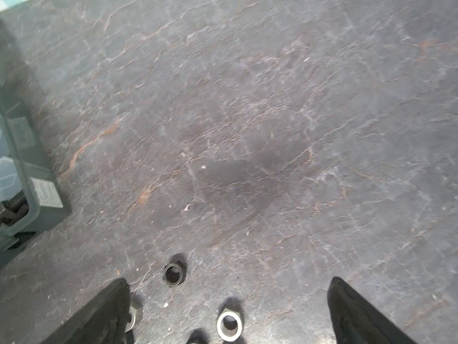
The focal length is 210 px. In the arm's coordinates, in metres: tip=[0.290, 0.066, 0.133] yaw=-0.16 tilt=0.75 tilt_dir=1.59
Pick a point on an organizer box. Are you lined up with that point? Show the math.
Organizer box: pixel (21, 139)
Spot straight below the gripper: (246, 261)
Offset right in the image ≈ -0.246 m
Offset up in the image ≈ 0.123 m
Image right, in the arm's axes = (cos(yaw), sin(yaw)) = (cos(-0.16), sin(-0.16)) = (0.987, -0.159)
Image up, in the arm's axes = (-sin(yaw), cos(yaw)) = (0.159, 0.987)
Move = offset right · image right + offset up · image up = -0.246 · (0.987, -0.159) + 0.123 · (0.159, 0.987) = (-0.223, 0.161) m
Target = tip + move = (0.290, 0.066) + (-0.223, 0.161) = (0.067, 0.227) m
Distance to move = √((-0.223)² + 0.161²) = 0.275 m
Lined up (within 0.02 m)? 0.275 ≥ 0.02, so no
